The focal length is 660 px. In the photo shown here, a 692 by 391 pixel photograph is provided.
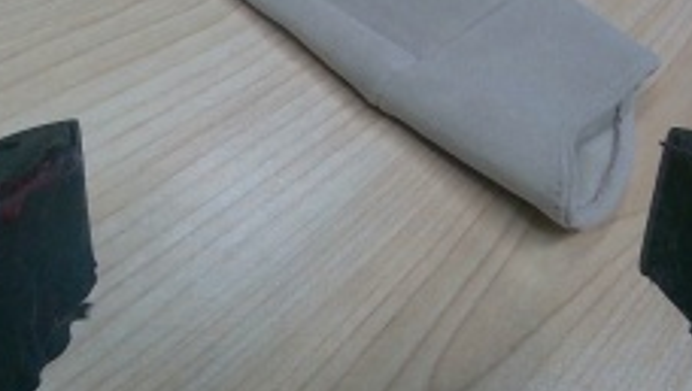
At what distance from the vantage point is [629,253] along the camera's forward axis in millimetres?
165

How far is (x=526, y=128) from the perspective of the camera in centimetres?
17.3

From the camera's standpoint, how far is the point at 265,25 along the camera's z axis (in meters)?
0.189

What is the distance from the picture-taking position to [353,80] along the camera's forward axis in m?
0.179

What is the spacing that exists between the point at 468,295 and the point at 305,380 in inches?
1.65

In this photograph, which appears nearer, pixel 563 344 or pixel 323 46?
pixel 563 344

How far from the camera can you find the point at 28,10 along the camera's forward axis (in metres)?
0.172

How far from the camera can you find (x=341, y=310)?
5.47 inches

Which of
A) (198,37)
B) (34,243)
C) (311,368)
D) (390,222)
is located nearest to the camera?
(34,243)

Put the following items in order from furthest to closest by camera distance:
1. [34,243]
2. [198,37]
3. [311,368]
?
[198,37] → [311,368] → [34,243]

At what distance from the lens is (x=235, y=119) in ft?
0.538

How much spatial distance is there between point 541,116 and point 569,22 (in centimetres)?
4.6

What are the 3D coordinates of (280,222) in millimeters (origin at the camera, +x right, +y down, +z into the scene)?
(-15, 6, 149)

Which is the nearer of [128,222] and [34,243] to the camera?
[34,243]

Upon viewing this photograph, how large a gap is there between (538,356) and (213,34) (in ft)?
0.383

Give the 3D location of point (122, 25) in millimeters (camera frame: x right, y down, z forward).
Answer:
(-62, -47, 176)

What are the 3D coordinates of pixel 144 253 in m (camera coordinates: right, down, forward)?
(-0.042, 0.012, 0.137)

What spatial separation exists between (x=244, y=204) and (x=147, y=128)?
0.032m

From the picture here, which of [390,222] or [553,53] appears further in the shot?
[553,53]

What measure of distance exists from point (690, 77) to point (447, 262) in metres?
0.122

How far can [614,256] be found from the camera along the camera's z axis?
164mm

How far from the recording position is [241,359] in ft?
0.421

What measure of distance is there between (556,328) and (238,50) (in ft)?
0.351
